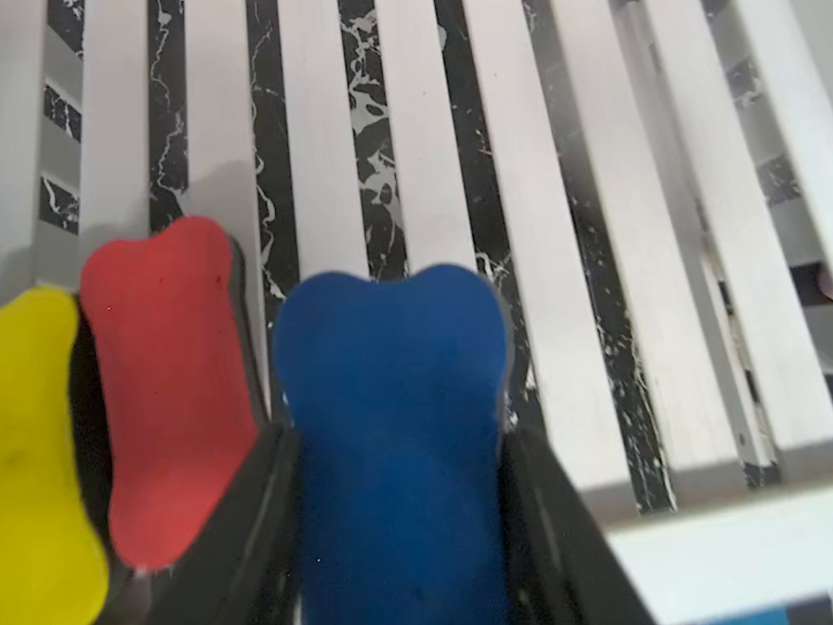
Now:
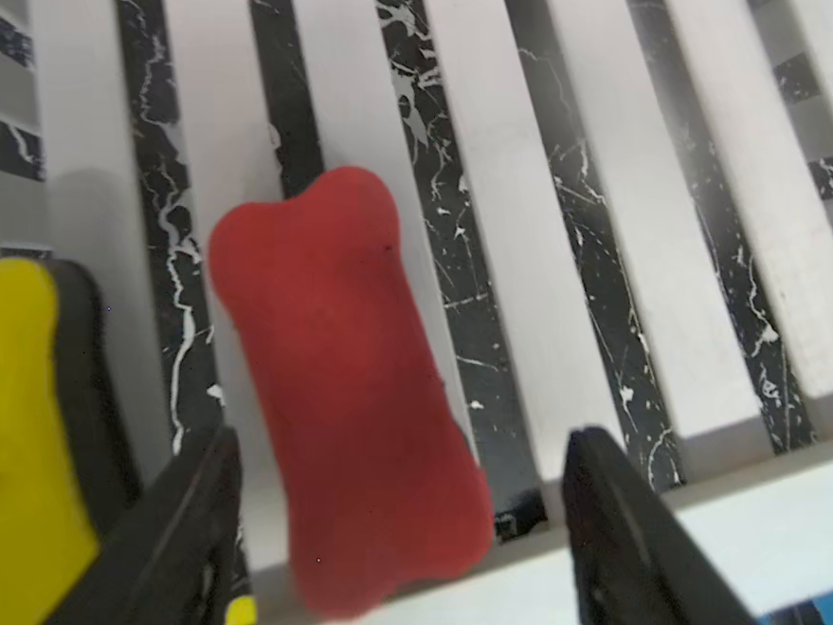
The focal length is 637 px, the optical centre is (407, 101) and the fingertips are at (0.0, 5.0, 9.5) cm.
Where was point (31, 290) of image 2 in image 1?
[60, 314]
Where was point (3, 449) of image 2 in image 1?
[25, 433]
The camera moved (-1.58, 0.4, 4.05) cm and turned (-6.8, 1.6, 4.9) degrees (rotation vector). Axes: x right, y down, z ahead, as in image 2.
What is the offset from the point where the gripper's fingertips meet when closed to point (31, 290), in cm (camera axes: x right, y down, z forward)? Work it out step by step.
Same point in image 1: (60, 314)
Lens distortion: small, but non-square pixels can throw off triangulation
Depth by eye ~ 11.8 cm
Right of the camera ~ -6.9 cm
Down from the camera ~ 3.3 cm
From the fingertips = (right, down, depth) - fingertips = (-6.9, 3.3, 11.8) - (0.0, 5.0, 9.5) = (-6.9, -1.7, 2.3) cm
Between the fingers? no
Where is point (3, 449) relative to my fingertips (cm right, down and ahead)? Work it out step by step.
Same point in image 1: (25, 433)
Lens distortion: small
Corrected for the turn = (25, 433) rotated by (6.8, -1.6, -4.9) degrees = (48, 377)
Disparity in y = 377 - 449 = -72 px
Pixels from centre = 377 - 101 = 276 px
Depth = (focal length * move down - pixels from centre * move ahead) / disparity = (637 * 0.4 - 276 * 4.05) / (-72) = (254.8 - 1117.8) / (-72) = -863 / (-72) = 12.0 cm
Right of the camera ~ -7.6 cm
Down from the camera ~ 6.1 cm
From the fingertips = (right, down, depth) - fingertips = (-7.6, 6.1, 12.0) - (0.0, 5.0, 9.5) = (-7.6, 1.1, 2.5) cm
Between the fingers? no
